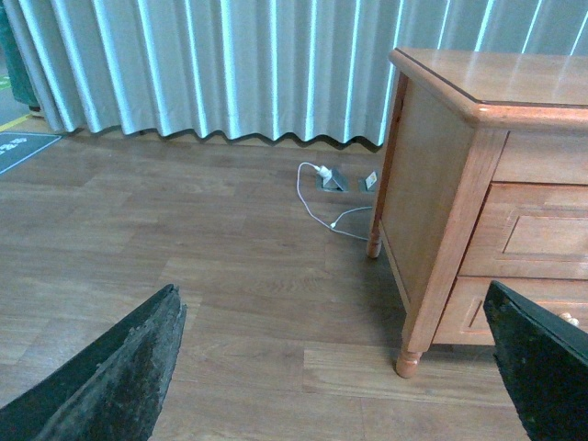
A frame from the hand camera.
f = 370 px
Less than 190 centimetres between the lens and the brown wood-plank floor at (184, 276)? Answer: Yes.
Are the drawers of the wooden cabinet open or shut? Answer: The cabinet's drawers are shut.
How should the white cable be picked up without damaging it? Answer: Grip it gently, without yanking
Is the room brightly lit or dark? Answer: Brightly lit
